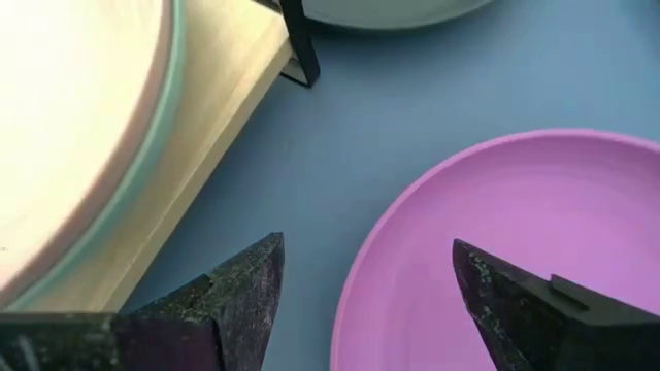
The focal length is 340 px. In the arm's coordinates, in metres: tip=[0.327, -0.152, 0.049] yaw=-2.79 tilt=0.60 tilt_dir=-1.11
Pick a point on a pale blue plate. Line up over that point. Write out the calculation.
Pale blue plate: pixel (142, 165)
Where the gripper would land: (362, 247)
Offset right in the image ≈ -0.060 m
Offset up in the image ≈ 0.019 m
Image right, in the arm's axes = (cos(yaw), sin(yaw)) = (cos(-2.79), sin(-2.79)) = (-0.939, -0.344)
Image up, in the arm's axes = (-sin(yaw), cos(yaw)) = (0.344, -0.939)
Move = offset right · image right + offset up · image up = -0.060 · (-0.939, -0.344) + 0.019 · (0.344, -0.939) = (0.063, 0.003) m
Goal = tip + move = (0.327, -0.152) + (0.063, 0.003) = (0.390, -0.149) m
Length of the move = √(0.063² + 0.003²) = 0.063 m
Lined up before moving (within 0.02 m)? 0.063 ≥ 0.02, so no
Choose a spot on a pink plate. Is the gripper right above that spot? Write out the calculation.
Pink plate: pixel (543, 195)
Where the gripper would land: (362, 247)
Offset right in the image ≈ 0.081 m
Offset up in the image ≈ 0.024 m
Image right, in the arm's axes = (cos(yaw), sin(yaw)) = (cos(-2.79), sin(-2.79)) = (-0.939, -0.344)
Image up, in the arm's axes = (-sin(yaw), cos(yaw)) = (0.344, -0.939)
Move = offset right · image right + offset up · image up = 0.081 · (-0.939, -0.344) + 0.024 · (0.344, -0.939) = (-0.068, -0.050) m
Goal = tip + move = (0.327, -0.152) + (-0.068, -0.050) = (0.259, -0.202) m
Length of the move = √((-0.068)² + (-0.050)²) = 0.084 m
Lined up (within 0.02 m)? 0.084 ≥ 0.02, so no
